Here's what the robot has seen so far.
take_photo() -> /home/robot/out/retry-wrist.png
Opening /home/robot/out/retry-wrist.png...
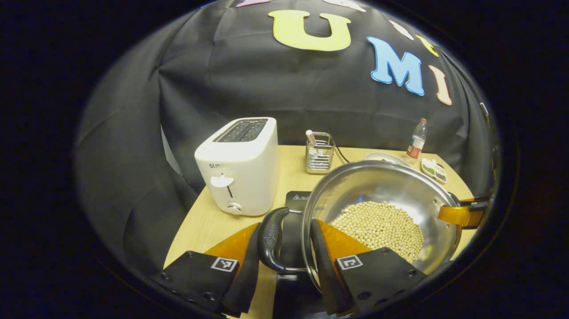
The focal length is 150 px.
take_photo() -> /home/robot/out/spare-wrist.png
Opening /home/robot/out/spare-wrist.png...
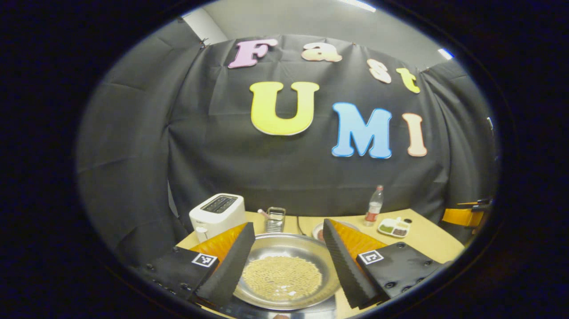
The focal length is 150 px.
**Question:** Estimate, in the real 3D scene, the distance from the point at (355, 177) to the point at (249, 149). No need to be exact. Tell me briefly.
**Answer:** About 23 in.

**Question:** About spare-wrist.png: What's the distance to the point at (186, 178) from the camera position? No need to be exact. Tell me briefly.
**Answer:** 27 in from the camera.

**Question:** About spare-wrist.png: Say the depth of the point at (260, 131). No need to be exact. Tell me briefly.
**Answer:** Roughly 27 in from the viewpoint.

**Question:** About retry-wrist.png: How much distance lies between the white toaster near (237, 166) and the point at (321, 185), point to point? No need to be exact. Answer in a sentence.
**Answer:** They're about 5 in apart.

